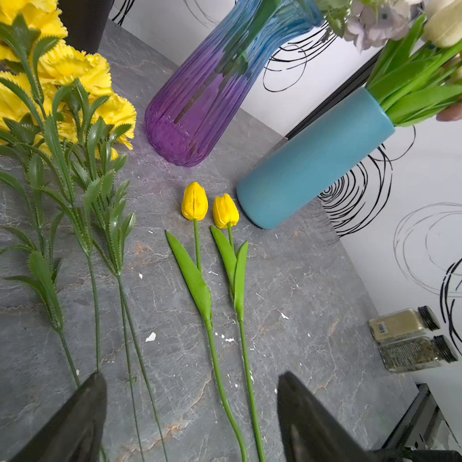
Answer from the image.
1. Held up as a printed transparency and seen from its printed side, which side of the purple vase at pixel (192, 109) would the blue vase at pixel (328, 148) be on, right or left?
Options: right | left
right
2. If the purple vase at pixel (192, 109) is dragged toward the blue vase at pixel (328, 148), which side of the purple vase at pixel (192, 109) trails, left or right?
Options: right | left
left
